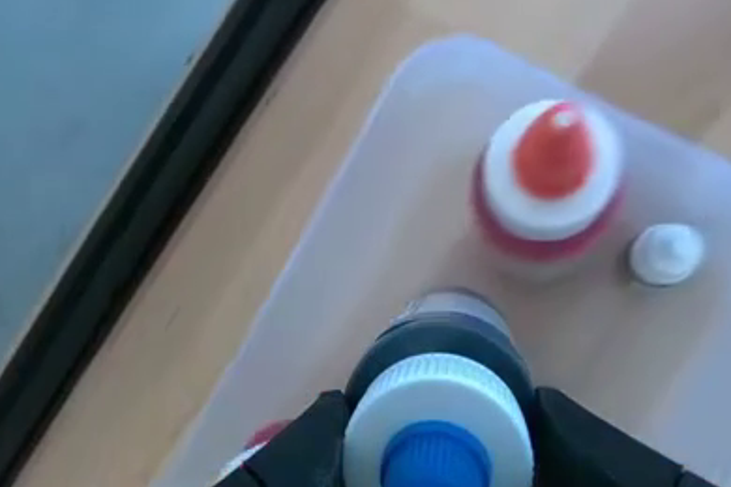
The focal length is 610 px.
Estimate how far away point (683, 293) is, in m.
0.207
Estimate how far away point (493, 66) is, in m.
0.224
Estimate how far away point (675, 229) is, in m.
0.186
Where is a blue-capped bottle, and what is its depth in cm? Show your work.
Position in the image: (437, 461)
Opposite edges: (345, 439), (527, 439)
Size in the image = 527 - 345 = 182 px
Physical size ≈ 2.5 cm
Depth = focal length · physical size / size in the image = 610 · 2.5 / 182 = 8.4 cm
